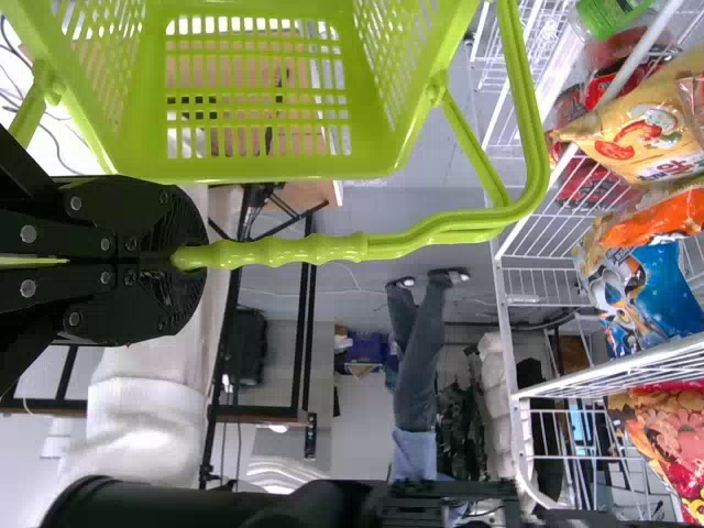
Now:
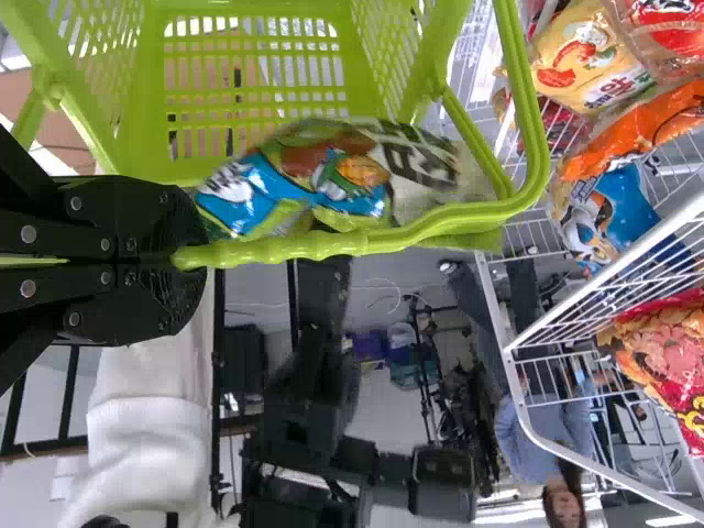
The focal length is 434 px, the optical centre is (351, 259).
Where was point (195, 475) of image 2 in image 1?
[187, 460]
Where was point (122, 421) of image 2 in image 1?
[123, 400]
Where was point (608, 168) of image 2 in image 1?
[651, 242]
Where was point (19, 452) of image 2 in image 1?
[17, 407]
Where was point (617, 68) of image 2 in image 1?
[679, 152]
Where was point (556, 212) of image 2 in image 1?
[585, 267]
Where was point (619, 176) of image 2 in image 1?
[659, 250]
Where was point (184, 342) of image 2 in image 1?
[193, 330]
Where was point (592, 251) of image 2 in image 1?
[616, 313]
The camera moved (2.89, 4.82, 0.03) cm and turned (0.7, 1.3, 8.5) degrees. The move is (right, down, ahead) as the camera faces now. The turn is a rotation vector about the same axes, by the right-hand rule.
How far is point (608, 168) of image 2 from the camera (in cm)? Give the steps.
Same point in image 1: (651, 242)
Lens distortion: small
With the camera's turn undone = (651, 242) rotated by (-0.7, -1.3, -8.5) degrees = (631, 205)
Shift in y = 205 - 168 = 37 px
Pixels from centre = 205 - 259 = -54 px
Depth = (focal length * move down - pixels from centre * move ahead) / shift = (434 * 4.82 - (-54) * 0.03) / 37 = (2091.88 - (-1.62)) / 37 = 2093.5 / 37 = 56.6 cm
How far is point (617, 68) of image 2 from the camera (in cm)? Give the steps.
Same point in image 1: (679, 152)
Lens distortion: small
With the camera's turn undone = (679, 152) rotated by (-0.7, -1.3, -8.5) degrees = (644, 114)
Shift in y = 114 - 68 = 46 px
Pixels from centre = 114 - 259 = -145 px
Depth = (focal length * move down - pixels from centre * move ahead) / shift = (434 * 4.82 - (-145) * 0.03) / 46 = (2091.88 - (-4.35)) / 46 = 2096.23 / 46 = 45.6 cm
